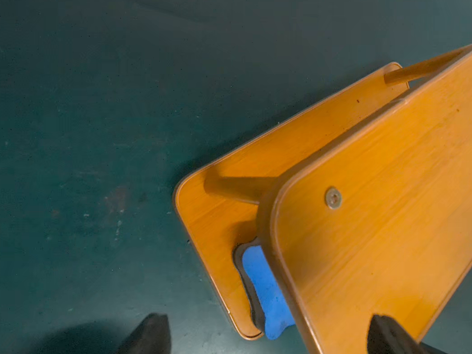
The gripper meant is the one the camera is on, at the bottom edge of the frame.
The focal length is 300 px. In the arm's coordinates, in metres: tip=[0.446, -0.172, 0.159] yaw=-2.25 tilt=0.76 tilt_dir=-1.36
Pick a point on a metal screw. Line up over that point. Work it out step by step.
Metal screw: at (333, 196)
Spot straight below the gripper: (167, 254)
Offset right in the picture: about 0.028 m
Offset up in the picture: about 0.040 m
Picture right, in the arm's axes = (cos(yaw), sin(yaw)) = (cos(-2.25), sin(-2.25)) = (-0.628, -0.778)
Picture up, in the arm's axes = (-sin(yaw), cos(yaw)) = (0.778, -0.628)
Move = offset right * picture right + offset up * picture up = 0.028 * (-0.628, -0.778) + 0.040 * (0.778, -0.628) = (0.014, -0.047) m
New position = tip + move = (0.446, -0.172) + (0.014, -0.047) = (0.460, -0.219) m
Length of the move = sqrt(0.014^2 + (-0.047)^2) = 0.049 m
Lined up to begin with (within 0.02 m)? 0.049 >= 0.02, so no
